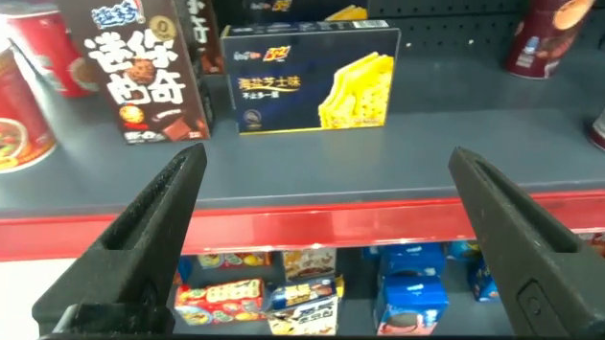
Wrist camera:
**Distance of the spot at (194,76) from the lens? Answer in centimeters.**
28.2 cm

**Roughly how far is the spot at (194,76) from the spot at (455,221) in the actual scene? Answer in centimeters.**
26.3 cm

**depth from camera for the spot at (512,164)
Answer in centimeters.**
30.3 cm

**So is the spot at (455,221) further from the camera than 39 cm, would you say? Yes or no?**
No

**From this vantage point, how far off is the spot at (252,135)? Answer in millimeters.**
335 mm

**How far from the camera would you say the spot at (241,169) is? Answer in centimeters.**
29.8 cm

